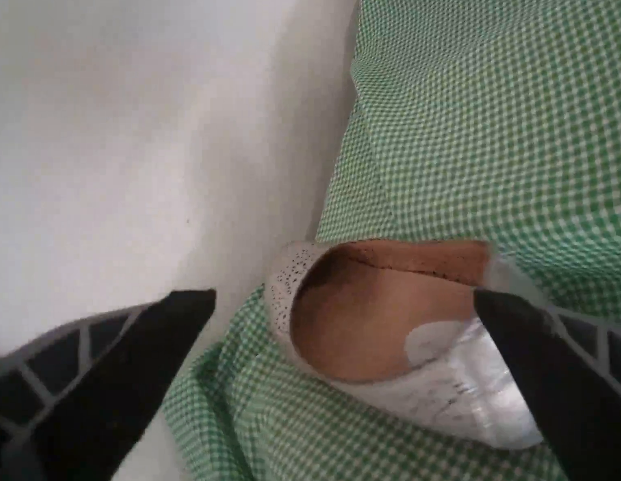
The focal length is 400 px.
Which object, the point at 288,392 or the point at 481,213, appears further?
the point at 288,392

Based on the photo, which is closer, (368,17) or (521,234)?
(521,234)

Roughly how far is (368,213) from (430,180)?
7.1 centimetres

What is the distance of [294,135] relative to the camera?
435 millimetres

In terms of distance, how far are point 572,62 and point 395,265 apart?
157 millimetres

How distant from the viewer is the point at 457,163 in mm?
226

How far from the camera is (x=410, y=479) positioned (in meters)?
0.170

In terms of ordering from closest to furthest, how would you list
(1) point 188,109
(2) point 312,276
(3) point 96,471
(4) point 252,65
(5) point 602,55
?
(3) point 96,471, (5) point 602,55, (2) point 312,276, (1) point 188,109, (4) point 252,65

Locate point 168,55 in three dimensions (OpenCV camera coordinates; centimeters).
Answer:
(-13.9, -17.6, 36.3)

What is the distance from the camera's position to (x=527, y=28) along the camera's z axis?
211 millimetres

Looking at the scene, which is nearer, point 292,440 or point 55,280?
point 292,440

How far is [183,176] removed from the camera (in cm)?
36.7

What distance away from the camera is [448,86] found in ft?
0.856

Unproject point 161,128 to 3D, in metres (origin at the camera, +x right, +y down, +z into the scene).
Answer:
(-0.139, -0.101, 0.357)

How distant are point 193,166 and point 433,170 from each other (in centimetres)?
23.1

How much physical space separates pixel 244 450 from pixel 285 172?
0.871ft

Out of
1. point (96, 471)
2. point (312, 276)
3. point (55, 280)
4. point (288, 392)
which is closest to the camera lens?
point (96, 471)

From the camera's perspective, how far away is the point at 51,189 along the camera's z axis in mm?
307

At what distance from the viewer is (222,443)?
0.922 feet

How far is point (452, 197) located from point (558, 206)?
6.5 cm

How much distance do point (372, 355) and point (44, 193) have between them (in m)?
0.278

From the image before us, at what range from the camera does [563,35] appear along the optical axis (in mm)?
186

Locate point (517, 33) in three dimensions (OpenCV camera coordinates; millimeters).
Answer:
(129, -128, 217)
